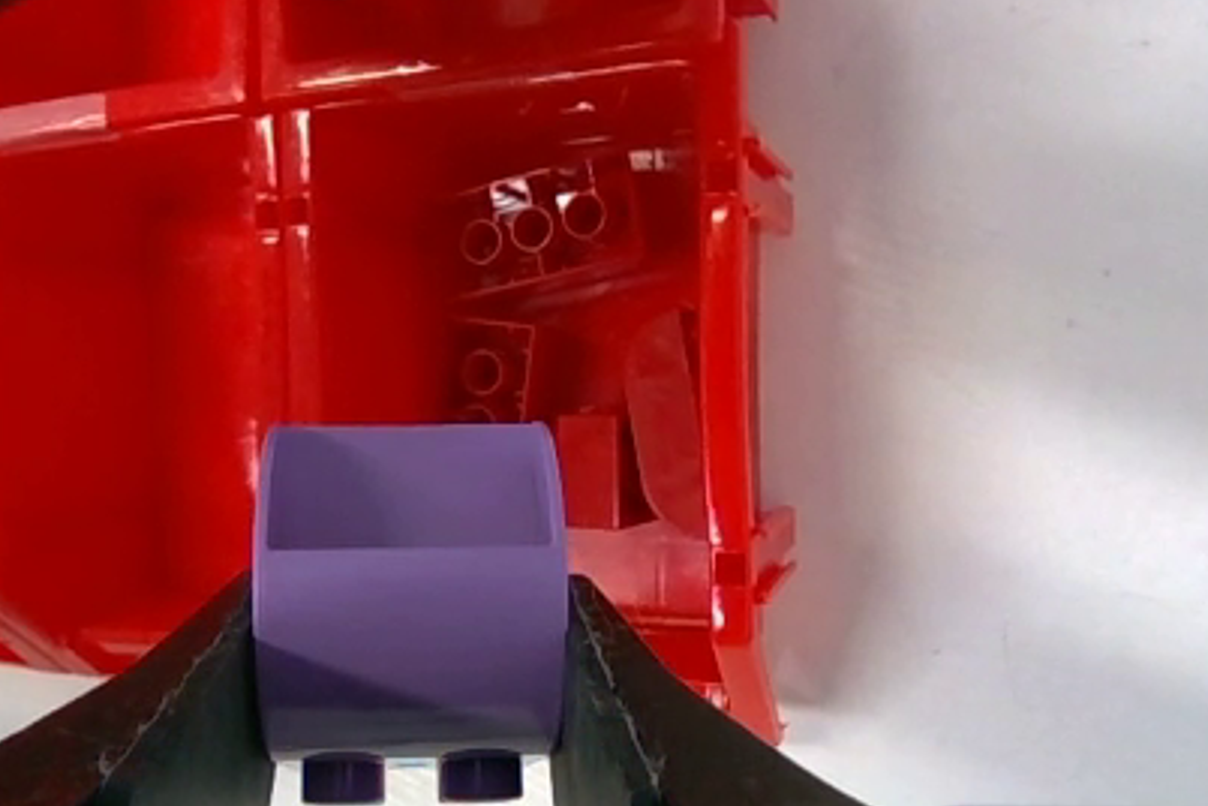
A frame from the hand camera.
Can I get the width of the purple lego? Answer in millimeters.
33 mm
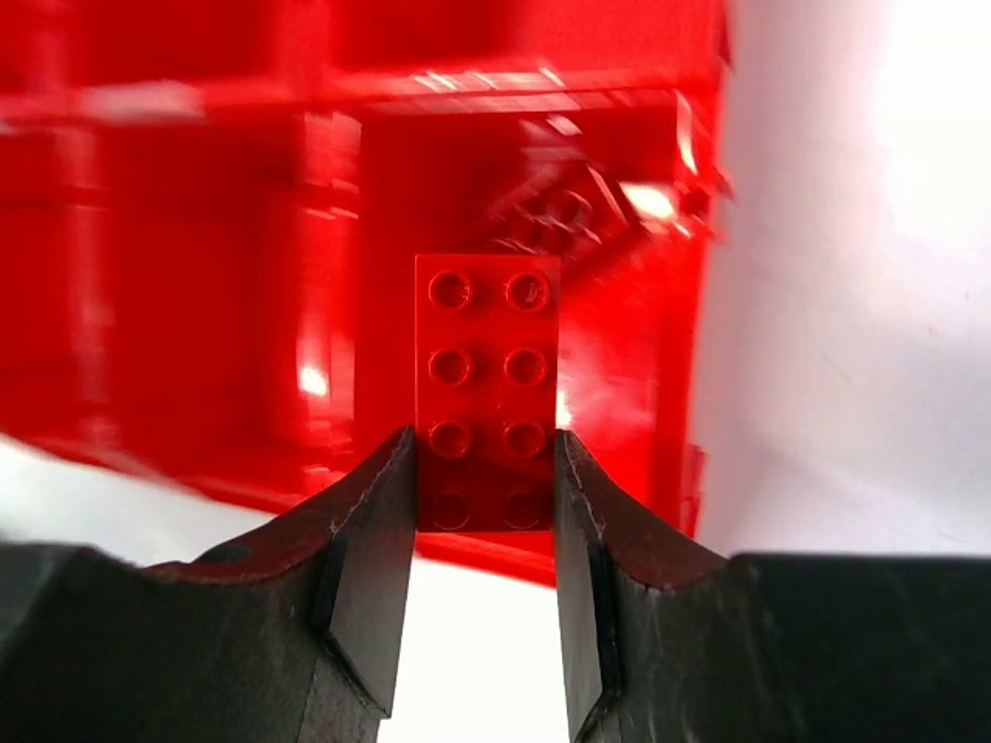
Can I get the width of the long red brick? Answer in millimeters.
31 mm
